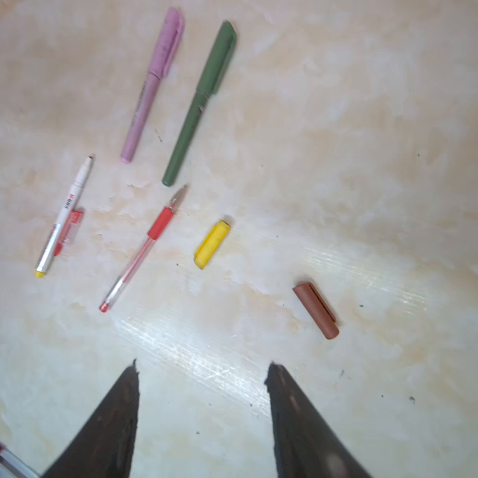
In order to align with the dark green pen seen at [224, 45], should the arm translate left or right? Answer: My answer: right.
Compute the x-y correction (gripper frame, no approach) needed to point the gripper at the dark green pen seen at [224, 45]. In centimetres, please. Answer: The gripper should go 2.1 cm right and 11.4 cm up.
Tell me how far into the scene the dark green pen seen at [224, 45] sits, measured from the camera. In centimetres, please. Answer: Roughly 22.6 cm.
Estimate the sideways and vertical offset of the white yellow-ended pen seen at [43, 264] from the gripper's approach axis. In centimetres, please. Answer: Move 16.3 cm left and 7.0 cm down.
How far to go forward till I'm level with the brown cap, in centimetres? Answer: Around 9.0 cm forward.
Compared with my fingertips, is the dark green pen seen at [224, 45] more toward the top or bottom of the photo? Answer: The dark green pen seen at [224, 45] is closer to the top edge than the fingertips.
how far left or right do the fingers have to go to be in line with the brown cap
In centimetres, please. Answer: Something like 8.7 cm right.
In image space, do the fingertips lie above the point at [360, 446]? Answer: Yes.
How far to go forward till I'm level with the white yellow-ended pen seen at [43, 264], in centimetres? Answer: 17.2 cm along the approach axis.
